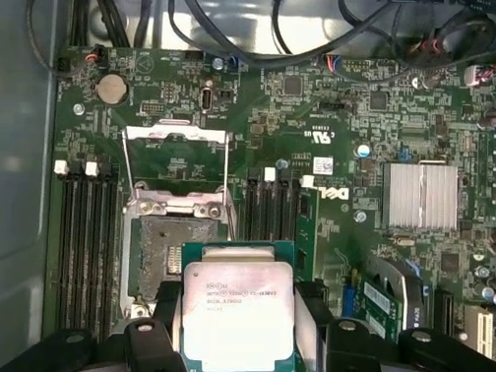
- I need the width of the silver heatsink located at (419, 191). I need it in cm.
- Close to 4.5 centimetres.
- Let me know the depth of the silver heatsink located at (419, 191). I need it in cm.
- It's 25.0 centimetres away.
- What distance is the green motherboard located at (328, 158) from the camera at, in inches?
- Depth: 10.3 inches.
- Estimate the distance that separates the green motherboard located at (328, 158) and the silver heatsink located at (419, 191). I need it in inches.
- Straight line: 2.4 inches.
